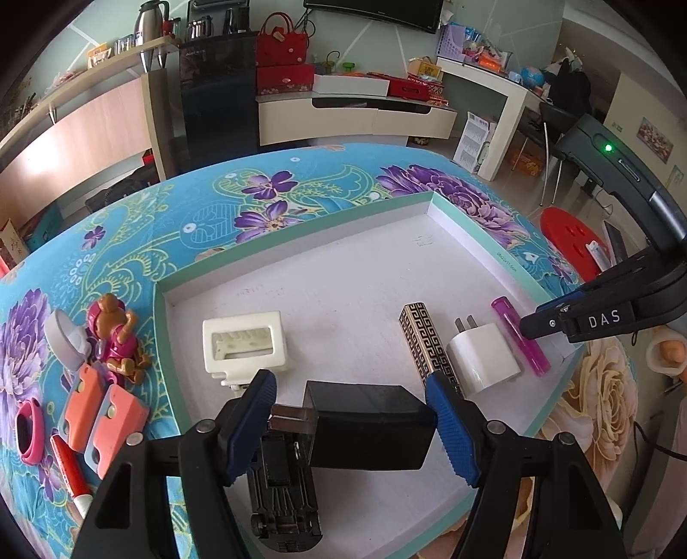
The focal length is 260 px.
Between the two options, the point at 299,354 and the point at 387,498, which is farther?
the point at 299,354

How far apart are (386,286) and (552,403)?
0.543 ft

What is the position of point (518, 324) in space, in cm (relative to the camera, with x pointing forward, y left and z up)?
(19.5, -14.7, -1.9)

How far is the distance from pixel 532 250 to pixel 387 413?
306mm

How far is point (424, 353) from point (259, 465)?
11.8 centimetres

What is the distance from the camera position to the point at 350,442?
89mm

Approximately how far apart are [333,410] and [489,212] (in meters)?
0.345

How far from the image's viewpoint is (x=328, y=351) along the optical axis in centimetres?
17.8

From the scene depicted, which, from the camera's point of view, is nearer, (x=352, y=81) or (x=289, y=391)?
(x=289, y=391)

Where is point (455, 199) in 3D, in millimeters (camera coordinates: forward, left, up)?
(320, -147, 142)

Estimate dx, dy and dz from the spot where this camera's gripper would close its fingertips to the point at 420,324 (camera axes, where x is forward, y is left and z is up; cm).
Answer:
(4.3, -4.9, 2.0)

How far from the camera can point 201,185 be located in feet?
0.907

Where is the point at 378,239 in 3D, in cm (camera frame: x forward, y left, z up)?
(25.1, -2.9, 6.2)

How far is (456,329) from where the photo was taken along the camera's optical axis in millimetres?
199

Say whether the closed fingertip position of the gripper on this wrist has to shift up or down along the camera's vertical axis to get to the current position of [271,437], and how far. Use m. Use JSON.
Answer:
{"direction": "down", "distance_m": 0.034}

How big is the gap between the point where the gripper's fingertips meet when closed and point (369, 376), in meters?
0.044

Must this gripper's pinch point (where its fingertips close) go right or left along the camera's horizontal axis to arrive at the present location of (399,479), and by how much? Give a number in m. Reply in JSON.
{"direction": "right", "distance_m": 0.031}

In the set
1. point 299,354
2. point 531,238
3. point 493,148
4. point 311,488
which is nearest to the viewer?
point 311,488

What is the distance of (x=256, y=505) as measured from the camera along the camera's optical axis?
0.321 ft

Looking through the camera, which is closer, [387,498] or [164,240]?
[387,498]

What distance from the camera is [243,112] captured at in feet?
2.846

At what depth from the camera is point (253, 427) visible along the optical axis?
0.264 feet

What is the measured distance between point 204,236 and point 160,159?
0.769 metres

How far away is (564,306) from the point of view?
0.125 m

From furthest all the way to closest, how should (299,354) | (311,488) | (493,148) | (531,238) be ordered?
(493,148)
(531,238)
(299,354)
(311,488)

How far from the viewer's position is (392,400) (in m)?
0.104

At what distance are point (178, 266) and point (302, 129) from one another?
47.65 inches
